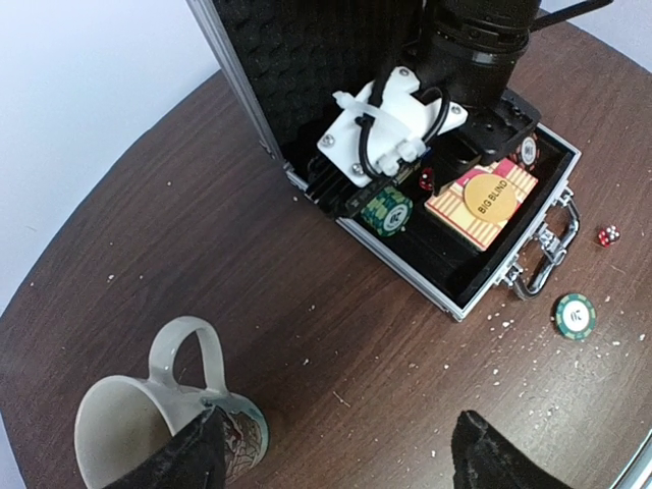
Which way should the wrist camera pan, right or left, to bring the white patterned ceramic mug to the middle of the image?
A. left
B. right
A
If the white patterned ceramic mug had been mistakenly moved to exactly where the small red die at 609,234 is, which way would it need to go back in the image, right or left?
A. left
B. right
A
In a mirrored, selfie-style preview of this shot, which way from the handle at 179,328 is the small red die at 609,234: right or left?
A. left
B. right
A
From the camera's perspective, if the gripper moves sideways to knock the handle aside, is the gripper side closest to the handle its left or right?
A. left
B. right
A
